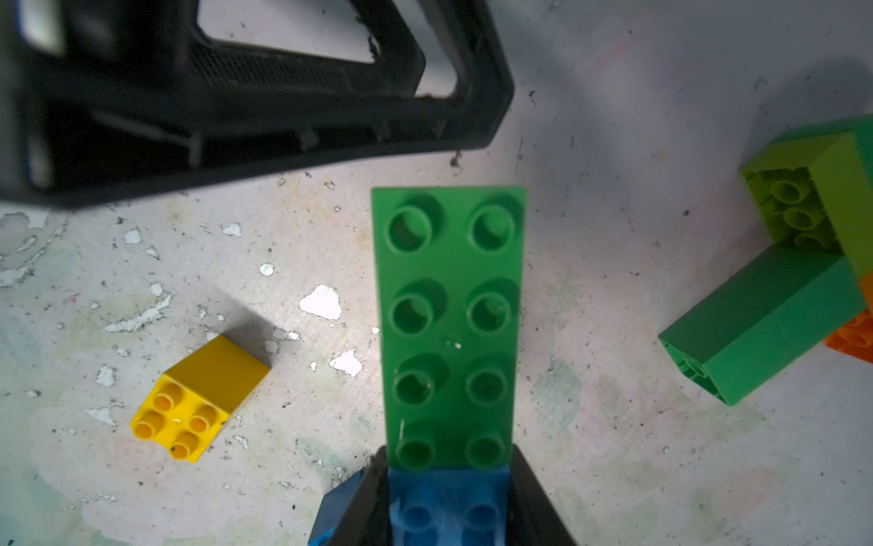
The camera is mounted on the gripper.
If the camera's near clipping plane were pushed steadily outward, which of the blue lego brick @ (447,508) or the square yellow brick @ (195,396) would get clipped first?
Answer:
the blue lego brick
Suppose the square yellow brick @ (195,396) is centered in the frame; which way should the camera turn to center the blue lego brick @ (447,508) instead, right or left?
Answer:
right
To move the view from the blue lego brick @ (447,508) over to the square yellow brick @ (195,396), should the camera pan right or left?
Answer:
left
